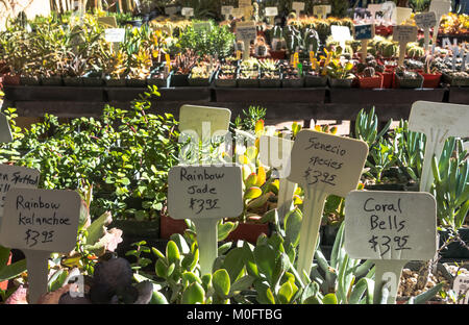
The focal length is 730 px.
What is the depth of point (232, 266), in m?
0.757
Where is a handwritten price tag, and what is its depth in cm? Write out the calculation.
Location: (390, 225)
Edges: (345, 222), (436, 228)
Size in pixels = √((436 − 345)² + (228 − 222)²) = 91 px
True size ≈ 8.4 cm
Distance = focal length × true size ÷ size in pixels = 730 × 8.4 ÷ 91 = 67.4 cm
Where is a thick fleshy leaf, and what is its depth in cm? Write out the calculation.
Location: (293, 226)
Edges: (293, 245), (295, 208)
Size in pixels = √((295 − 293)² + (245 − 208)²) = 37 px
True size ≈ 4.1 cm
Distance = focal length × true size ÷ size in pixels = 730 × 4.1 ÷ 37 = 80.9 cm
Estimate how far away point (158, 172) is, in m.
0.936
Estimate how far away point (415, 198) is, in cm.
67.9
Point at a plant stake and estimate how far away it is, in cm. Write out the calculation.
Location: (322, 180)
Edges: (302, 278), (334, 135)
Size in pixels = √((334 − 302)² + (278 − 135)²) = 147 px
True size ≈ 15.0 cm
Distance = focal length × true size ÷ size in pixels = 730 × 15.0 ÷ 147 = 74.5 cm
